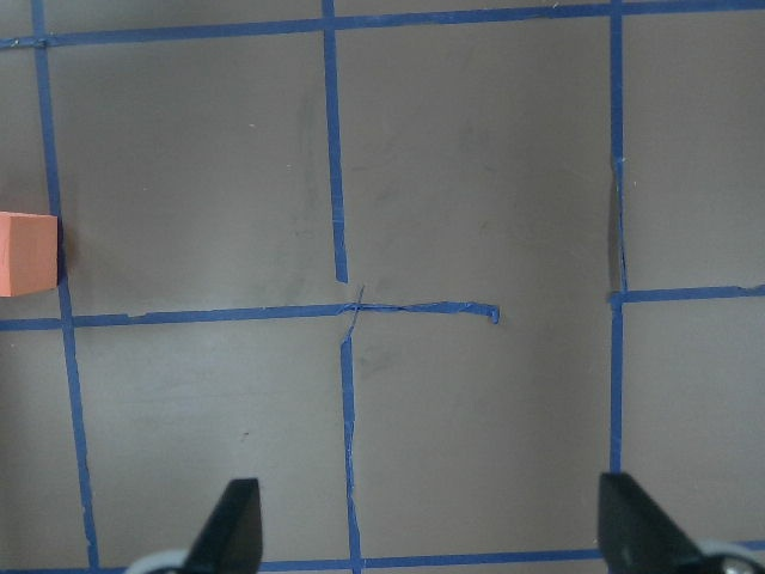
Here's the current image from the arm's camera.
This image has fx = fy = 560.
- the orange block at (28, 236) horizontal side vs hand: left
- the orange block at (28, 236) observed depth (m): 0.438
